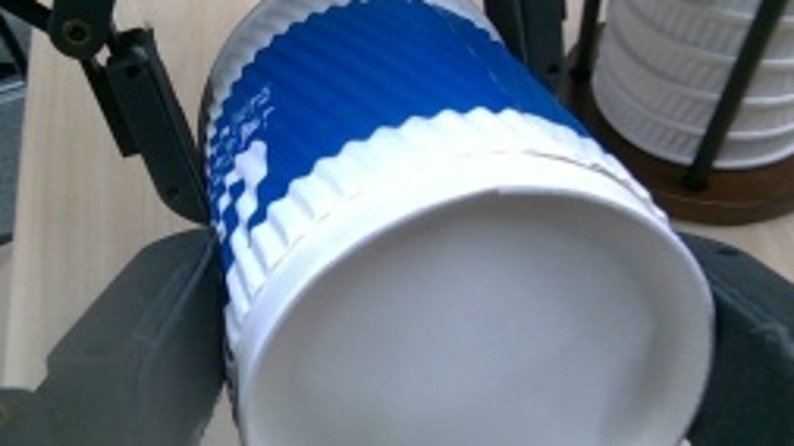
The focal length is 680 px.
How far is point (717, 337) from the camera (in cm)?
8.3
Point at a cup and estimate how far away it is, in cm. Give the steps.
Position in the image: (469, 296)
Endpoints: (243, 434), (582, 125)
Size in the image = √((582 − 243)² + (434 − 125)²) = 459 px
Physical size ≈ 5.0 cm
Distance from the camera = focal length × physical size / size in the image = 680 × 5.0 / 459 = 7.4 cm
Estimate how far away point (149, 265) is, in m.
0.085
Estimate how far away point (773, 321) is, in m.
0.074
